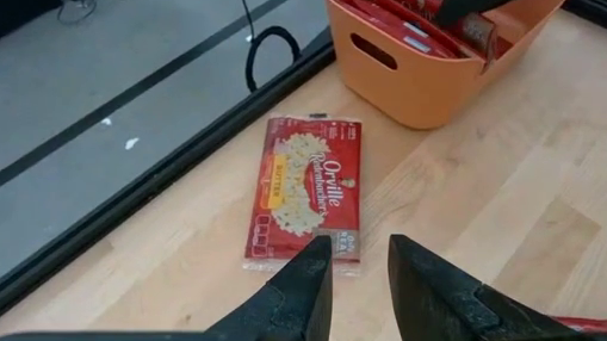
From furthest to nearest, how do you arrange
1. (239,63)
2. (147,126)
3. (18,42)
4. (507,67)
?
(18,42)
(239,63)
(147,126)
(507,67)

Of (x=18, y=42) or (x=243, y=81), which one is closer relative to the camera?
(x=243, y=81)

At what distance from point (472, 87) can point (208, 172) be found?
0.282m

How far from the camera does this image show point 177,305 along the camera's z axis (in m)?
0.341

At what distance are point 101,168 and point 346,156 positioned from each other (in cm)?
135.8

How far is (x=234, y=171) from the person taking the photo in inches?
16.34

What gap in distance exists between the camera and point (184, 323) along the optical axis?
0.332 meters

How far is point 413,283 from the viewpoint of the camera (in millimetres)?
81

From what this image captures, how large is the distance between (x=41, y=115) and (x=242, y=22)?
0.955m

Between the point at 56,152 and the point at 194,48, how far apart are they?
2.360 ft

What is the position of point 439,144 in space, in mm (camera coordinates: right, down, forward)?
(148, -28, 414)

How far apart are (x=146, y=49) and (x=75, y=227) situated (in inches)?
65.41

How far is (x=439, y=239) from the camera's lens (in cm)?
35.5

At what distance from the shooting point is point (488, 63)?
0.348 meters

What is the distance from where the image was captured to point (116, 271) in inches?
14.33

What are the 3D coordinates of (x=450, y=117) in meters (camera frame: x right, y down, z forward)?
(0.157, -0.057, 0.407)

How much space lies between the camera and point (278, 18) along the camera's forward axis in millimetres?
1870

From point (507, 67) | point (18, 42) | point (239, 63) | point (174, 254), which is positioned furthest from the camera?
point (18, 42)

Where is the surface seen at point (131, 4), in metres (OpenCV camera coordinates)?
(-0.864, -0.838, 2.040)

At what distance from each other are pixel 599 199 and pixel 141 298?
448mm

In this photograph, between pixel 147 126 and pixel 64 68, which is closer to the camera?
pixel 147 126

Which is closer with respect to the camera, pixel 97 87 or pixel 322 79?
pixel 322 79

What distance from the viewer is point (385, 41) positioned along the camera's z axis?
0.345 metres
